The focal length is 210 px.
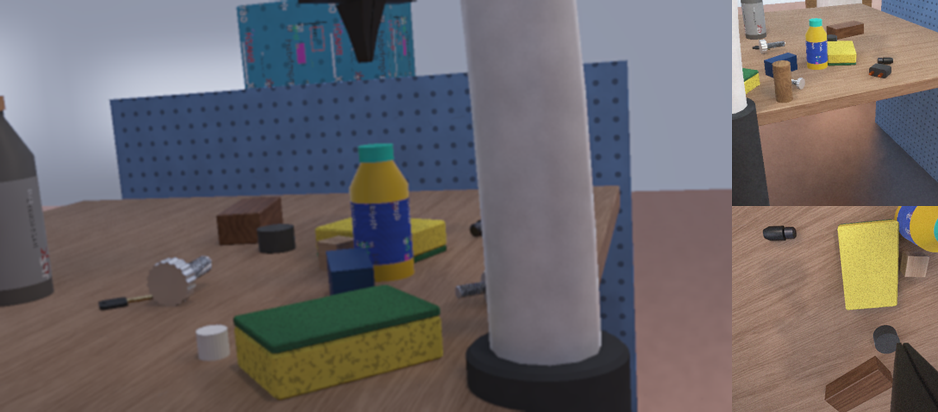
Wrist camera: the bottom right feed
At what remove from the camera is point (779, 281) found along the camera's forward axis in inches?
11.88

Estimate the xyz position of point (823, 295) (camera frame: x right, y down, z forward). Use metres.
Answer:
(-0.016, -0.021, 0.309)

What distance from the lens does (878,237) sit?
0.239 meters

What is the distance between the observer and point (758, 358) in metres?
0.370

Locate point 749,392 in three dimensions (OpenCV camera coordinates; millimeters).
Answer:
(-163, 160, 410)

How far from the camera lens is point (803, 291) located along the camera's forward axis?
30.7 cm

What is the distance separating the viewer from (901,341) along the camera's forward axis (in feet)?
1.126

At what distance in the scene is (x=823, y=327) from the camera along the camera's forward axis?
335 mm

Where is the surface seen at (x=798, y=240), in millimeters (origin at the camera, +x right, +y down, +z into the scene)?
(-47, -89, 274)

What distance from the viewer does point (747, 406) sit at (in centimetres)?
42.9

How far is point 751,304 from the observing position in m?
0.320

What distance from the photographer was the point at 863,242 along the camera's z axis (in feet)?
0.795
